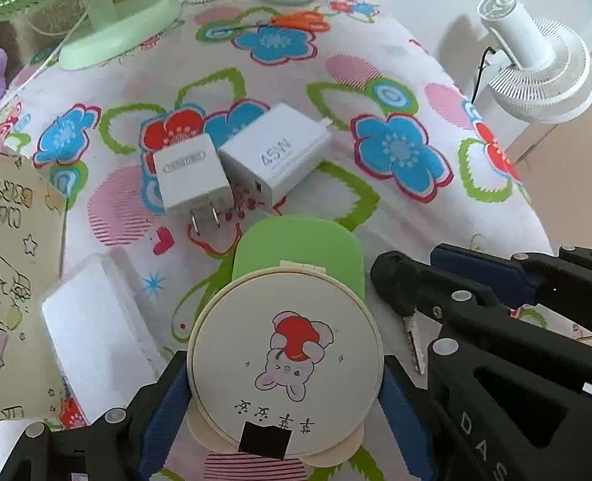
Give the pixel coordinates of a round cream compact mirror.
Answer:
[285,361]

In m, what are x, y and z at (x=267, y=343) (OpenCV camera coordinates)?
(-0.010, 0.036, 0.101)

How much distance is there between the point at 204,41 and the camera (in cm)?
25.5

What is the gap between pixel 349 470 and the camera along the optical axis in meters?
0.129

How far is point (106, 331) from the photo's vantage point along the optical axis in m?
0.122

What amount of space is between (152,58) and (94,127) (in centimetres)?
10.1

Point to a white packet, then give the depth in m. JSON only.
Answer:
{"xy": [95, 342], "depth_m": 0.119}

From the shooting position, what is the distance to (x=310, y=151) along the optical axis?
17.5 centimetres

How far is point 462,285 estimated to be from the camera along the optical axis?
0.297ft

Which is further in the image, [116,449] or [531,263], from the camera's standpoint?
[531,263]

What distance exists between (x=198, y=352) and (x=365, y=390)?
6.3 cm

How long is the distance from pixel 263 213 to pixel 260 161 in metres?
0.033

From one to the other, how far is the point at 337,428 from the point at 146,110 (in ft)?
0.844

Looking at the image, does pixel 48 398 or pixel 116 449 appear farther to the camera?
pixel 48 398

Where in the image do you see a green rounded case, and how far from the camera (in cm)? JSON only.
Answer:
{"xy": [297, 251], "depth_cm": 16.8}

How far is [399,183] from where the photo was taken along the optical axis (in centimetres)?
19.9

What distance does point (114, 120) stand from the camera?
20.9 cm

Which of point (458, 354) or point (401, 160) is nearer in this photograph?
point (458, 354)

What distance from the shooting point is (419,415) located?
0.211 feet

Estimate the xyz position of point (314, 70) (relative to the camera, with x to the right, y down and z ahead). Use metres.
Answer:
(0.017, -0.154, 0.240)
